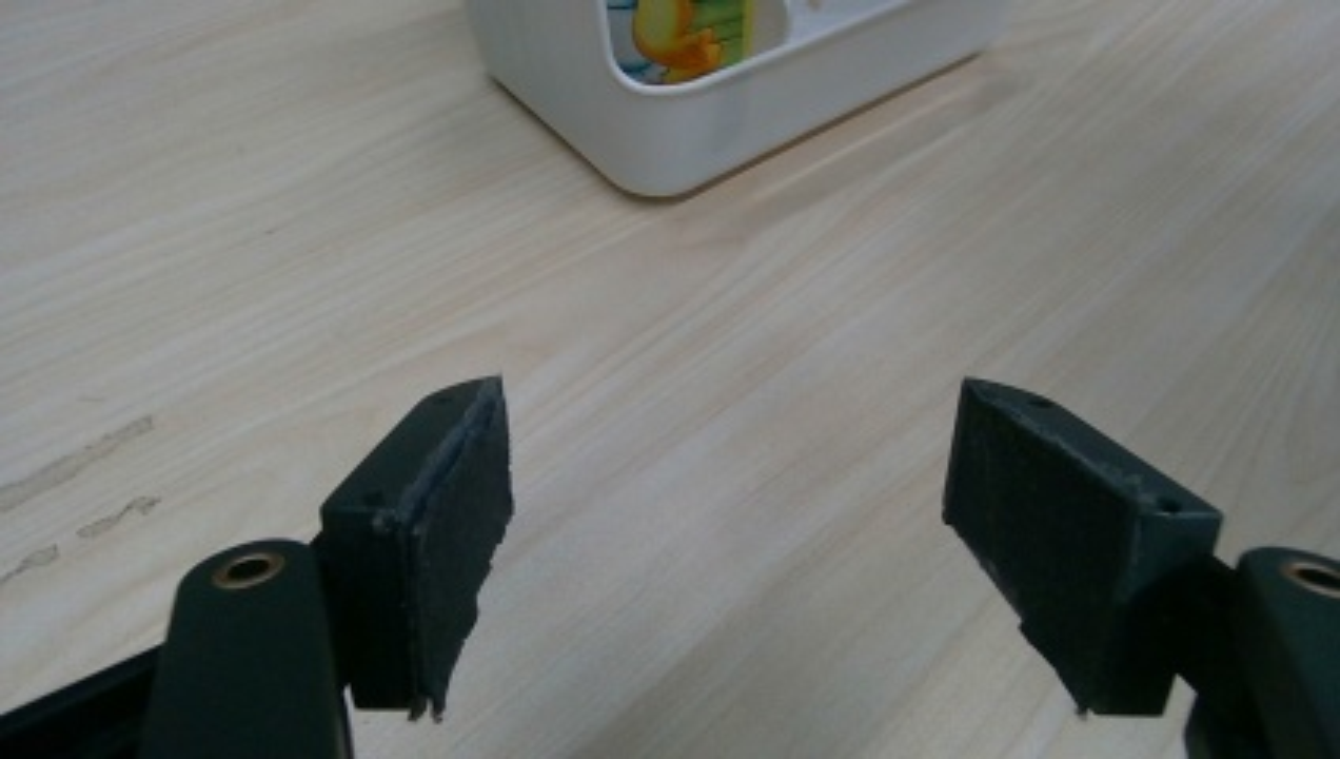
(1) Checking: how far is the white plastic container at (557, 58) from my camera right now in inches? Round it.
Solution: 9 inches
